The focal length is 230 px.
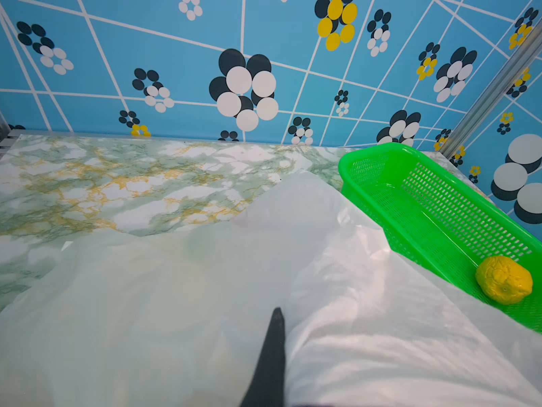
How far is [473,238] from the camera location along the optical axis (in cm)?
44.6

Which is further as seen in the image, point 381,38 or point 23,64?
point 381,38

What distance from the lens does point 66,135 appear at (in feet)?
1.51

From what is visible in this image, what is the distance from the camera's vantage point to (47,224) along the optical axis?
34.0cm

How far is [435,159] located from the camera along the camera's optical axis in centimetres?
70.5

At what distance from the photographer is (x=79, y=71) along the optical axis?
1.376ft

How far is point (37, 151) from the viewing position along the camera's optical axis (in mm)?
418

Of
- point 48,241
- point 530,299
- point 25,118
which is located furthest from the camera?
point 25,118

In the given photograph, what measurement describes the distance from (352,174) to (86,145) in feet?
1.72

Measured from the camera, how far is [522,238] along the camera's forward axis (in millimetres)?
388

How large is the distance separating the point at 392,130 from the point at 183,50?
0.60 m

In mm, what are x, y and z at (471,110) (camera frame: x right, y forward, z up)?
(641, 673, 279)

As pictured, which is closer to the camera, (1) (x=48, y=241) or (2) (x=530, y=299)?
(1) (x=48, y=241)

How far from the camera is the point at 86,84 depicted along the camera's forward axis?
1.432 ft

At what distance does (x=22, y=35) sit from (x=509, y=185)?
1.14m

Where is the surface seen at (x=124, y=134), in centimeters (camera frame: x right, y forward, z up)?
(-32.3, 51.5, 14.5)

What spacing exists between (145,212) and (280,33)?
1.323 feet

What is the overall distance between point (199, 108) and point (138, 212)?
25.5 centimetres

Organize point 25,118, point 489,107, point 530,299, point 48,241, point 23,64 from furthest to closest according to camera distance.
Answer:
1. point 489,107
2. point 25,118
3. point 23,64
4. point 530,299
5. point 48,241

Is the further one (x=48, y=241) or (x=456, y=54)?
(x=456, y=54)

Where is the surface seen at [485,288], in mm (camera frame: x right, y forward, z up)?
(384, 392, -142)

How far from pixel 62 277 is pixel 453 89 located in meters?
0.93

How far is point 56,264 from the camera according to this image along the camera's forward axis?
1.019ft
